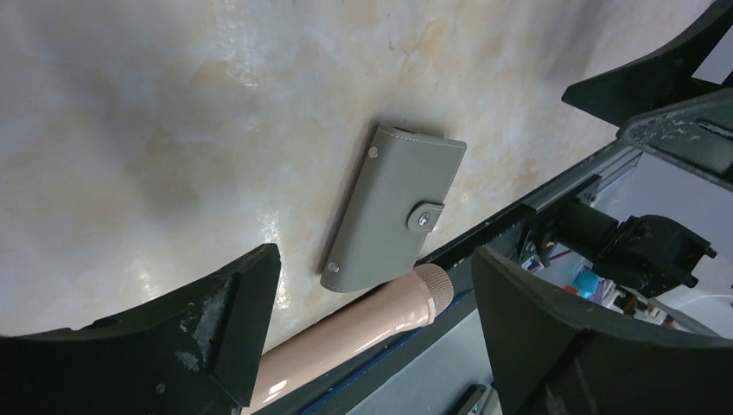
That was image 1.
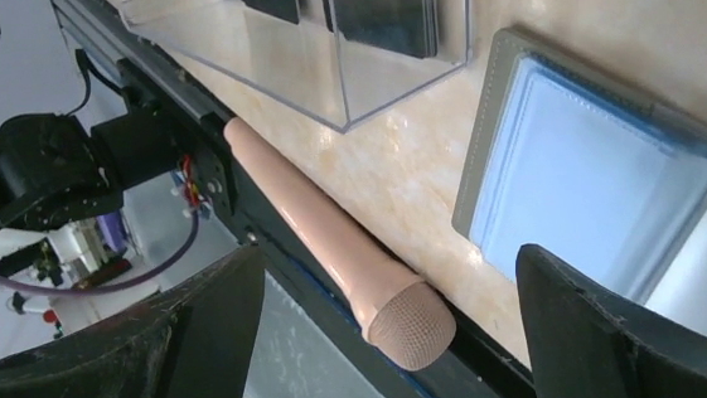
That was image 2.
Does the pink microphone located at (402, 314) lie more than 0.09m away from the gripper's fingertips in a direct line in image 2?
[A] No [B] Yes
B
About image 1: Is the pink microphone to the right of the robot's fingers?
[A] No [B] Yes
B
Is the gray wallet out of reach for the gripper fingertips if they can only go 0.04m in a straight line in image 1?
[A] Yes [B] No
A
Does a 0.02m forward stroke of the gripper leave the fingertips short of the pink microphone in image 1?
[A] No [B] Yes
B
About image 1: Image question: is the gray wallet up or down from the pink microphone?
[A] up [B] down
A
